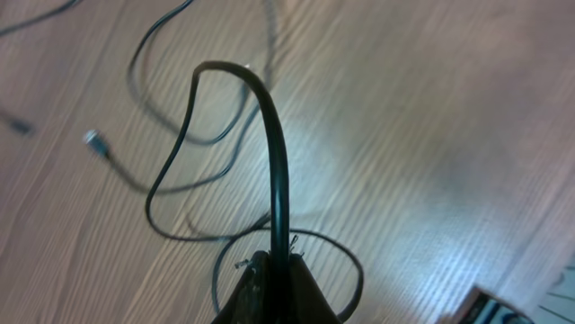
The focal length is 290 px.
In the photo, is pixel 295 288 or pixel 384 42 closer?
pixel 295 288

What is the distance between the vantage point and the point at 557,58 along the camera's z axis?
0.315 meters

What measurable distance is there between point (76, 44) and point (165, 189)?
0.790 feet

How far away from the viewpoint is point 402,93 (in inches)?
13.41

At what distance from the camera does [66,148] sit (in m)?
0.413

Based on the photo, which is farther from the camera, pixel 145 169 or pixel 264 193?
pixel 145 169

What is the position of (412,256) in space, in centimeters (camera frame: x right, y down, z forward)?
(15.2, 11.5, 34.5)

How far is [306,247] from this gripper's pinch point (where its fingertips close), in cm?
28.1

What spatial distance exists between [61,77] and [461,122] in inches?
20.90

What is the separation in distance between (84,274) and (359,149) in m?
0.424

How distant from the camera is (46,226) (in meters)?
0.423

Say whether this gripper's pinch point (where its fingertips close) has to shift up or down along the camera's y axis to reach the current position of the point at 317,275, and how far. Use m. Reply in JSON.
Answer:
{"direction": "down", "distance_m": 0.109}

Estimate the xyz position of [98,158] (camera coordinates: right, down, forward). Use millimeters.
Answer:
(-261, -3, 405)

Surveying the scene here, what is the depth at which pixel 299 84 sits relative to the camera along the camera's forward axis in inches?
14.12

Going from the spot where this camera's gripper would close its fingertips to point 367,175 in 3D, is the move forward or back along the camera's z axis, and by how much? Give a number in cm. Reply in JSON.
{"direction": "forward", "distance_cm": 25.6}

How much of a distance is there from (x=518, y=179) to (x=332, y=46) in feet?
0.857

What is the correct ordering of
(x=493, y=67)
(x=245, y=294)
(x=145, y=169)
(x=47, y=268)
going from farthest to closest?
(x=47, y=268) → (x=145, y=169) → (x=493, y=67) → (x=245, y=294)

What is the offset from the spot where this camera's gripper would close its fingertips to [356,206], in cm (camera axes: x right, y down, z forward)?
(8.7, 2.1, 25.9)

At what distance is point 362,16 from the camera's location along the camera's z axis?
0.345 meters

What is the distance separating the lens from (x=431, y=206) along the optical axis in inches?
13.39

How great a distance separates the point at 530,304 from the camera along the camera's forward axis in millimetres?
328

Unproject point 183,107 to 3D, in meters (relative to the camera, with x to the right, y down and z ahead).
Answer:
(-0.133, -0.070, 0.383)

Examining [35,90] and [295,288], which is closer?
[295,288]

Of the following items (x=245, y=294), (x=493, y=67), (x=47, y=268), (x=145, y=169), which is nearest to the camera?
(x=245, y=294)

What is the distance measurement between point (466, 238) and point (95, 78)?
520mm

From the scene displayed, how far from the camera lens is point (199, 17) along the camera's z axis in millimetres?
375

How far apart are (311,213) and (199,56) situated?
0.247m
